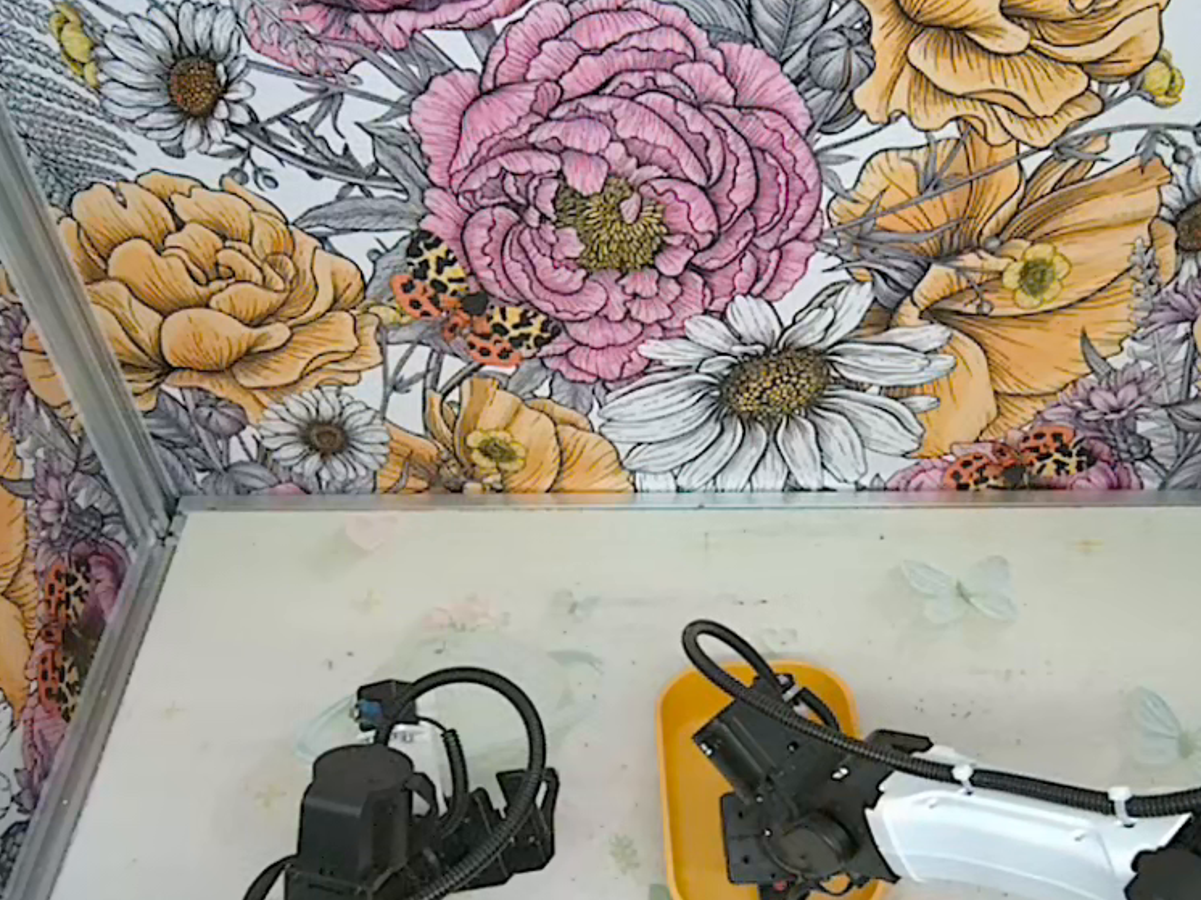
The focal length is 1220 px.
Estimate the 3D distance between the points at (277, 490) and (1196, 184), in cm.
91.8
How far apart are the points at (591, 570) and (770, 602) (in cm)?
17.7
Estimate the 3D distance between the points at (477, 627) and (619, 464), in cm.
23.4
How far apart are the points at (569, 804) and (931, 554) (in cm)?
45.3
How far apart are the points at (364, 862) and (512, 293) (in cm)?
59.1
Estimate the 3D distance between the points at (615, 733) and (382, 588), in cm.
28.3
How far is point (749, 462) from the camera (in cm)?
125.7
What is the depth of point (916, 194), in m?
1.026
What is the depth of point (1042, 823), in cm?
59.0
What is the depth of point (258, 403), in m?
1.188
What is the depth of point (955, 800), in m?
0.639
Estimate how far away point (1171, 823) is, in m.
0.545
